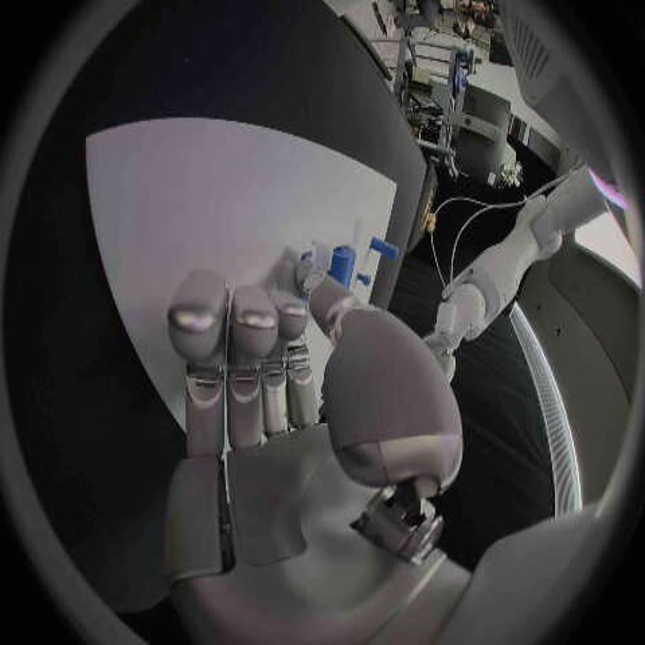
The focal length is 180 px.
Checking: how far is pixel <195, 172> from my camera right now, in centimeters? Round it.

6 cm from the camera.

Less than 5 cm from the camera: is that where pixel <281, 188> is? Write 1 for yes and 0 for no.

0

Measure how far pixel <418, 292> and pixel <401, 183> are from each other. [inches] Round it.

My estimate is 69 in.

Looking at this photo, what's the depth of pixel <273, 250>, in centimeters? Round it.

Its depth is about 12 cm.

